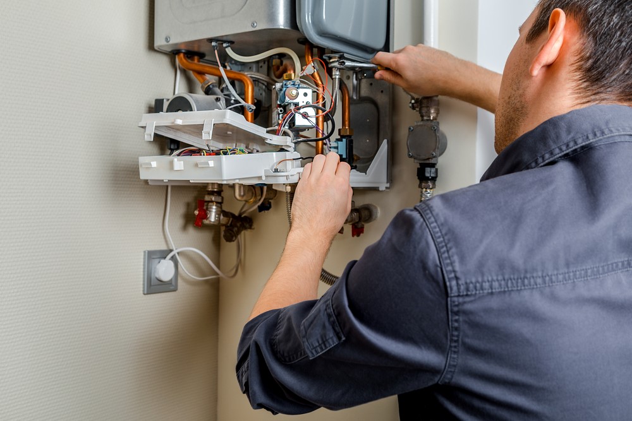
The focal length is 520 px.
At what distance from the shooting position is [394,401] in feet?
3.74

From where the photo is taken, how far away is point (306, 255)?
85 cm

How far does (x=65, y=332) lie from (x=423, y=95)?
35.7 inches

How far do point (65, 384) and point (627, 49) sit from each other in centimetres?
119

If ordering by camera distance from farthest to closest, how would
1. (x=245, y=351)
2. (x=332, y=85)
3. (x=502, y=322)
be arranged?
(x=332, y=85) > (x=245, y=351) > (x=502, y=322)

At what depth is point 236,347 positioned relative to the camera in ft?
4.71

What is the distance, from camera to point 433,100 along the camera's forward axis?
1.05 meters

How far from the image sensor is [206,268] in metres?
1.44

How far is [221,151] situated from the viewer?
0.98m

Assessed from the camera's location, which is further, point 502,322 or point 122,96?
point 122,96

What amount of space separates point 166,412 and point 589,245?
115cm

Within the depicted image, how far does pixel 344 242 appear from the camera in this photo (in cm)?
125

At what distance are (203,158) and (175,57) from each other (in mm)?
499

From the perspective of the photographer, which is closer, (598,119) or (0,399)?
(598,119)

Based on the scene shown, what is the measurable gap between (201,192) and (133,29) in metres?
0.44

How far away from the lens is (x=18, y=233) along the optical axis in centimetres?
103

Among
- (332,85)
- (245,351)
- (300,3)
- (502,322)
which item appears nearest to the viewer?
(502,322)

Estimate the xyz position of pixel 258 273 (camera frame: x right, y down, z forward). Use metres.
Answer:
(-0.16, 0.17, 1.41)

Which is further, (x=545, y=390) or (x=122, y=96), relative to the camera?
(x=122, y=96)

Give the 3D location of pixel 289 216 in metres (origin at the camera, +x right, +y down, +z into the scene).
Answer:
(-0.06, 0.01, 1.10)

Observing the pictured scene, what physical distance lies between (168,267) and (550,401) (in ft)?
3.18

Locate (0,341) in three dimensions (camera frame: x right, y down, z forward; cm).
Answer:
(-62, 26, 101)

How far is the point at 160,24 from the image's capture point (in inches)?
45.9
